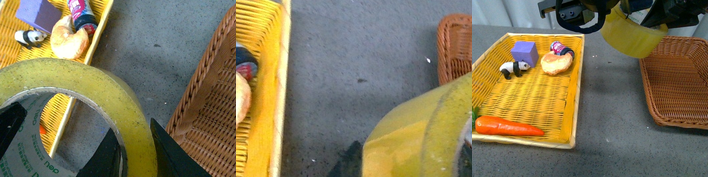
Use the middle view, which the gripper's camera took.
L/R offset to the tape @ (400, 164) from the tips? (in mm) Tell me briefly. Lining my fingers up with the tape @ (400, 164) takes a sideways move of 3 millimetres left.
